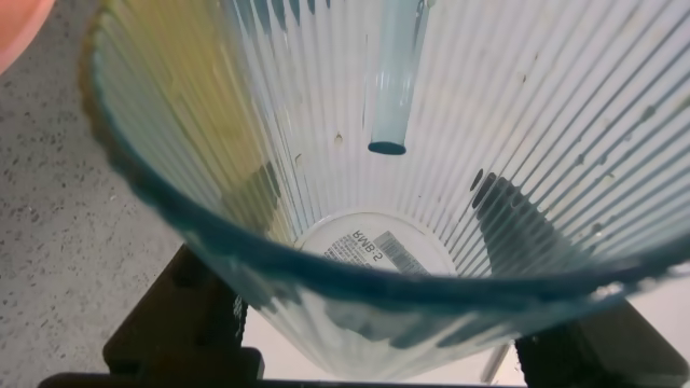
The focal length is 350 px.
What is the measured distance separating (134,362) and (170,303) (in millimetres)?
13

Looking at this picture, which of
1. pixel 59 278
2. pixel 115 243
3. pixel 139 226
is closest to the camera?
pixel 59 278

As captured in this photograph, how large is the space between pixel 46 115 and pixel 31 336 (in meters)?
0.121

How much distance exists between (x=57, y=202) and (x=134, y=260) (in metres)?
0.090

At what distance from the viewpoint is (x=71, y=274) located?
0.684 ft

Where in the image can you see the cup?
[410,162]

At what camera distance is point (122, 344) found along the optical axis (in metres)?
0.065

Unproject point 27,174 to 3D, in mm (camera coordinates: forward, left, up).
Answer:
(169, 154, 12)

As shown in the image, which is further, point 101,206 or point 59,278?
point 101,206

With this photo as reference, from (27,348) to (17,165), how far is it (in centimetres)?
10.2

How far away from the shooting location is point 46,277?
192 millimetres

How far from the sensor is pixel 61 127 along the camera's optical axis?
0.183m

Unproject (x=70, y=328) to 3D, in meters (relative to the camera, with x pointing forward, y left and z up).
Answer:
(0.216, 0.170, -0.081)

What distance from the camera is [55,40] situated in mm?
170

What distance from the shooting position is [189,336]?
67 mm

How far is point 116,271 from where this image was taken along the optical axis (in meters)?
0.249

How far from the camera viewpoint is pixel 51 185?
0.183 metres

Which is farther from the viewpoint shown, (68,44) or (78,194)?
(78,194)
